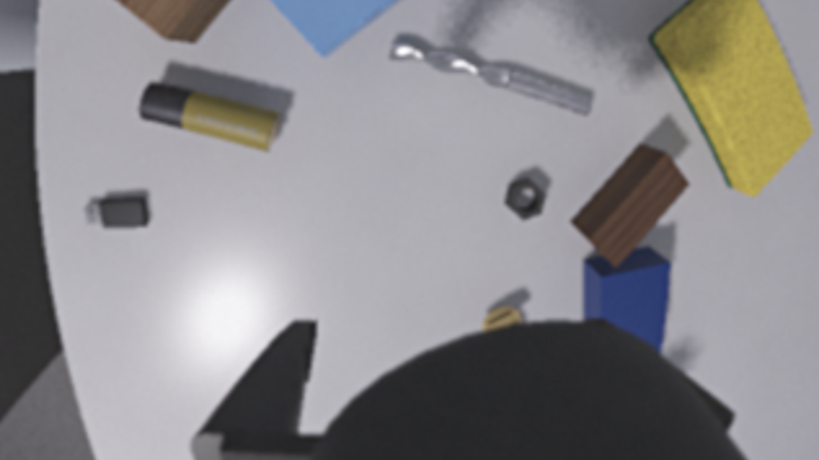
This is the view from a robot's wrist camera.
Question: Along the approach direction, how far is the block near [631, 293] past the fingertips? Roughly is fine.
Answer: 9 centimetres

Question: Can you tell me the distance from the gripper's fingers to the plug? Roughly is fine.
Answer: 20 centimetres

Question: Is the block near [631, 293] on the left or right of the gripper as seen in the photo?
Answer: right

Question: remaining fingertip advance to the nut? Roughly is fine.
Answer: 11 centimetres

Question: How much farther forward along the tool axis is the block near [631, 202] than the fingertips? Roughly is fine.
Answer: 9 centimetres

Question: TCP to the battery, side/vertical/depth components? Roughly is fine.
Answer: 10 centimetres left, 6 centimetres up, 10 centimetres forward

Question: For this frame, decide whether the end effector is aligned with the nut to within 3 centimetres. (Y/N)
Answer: N

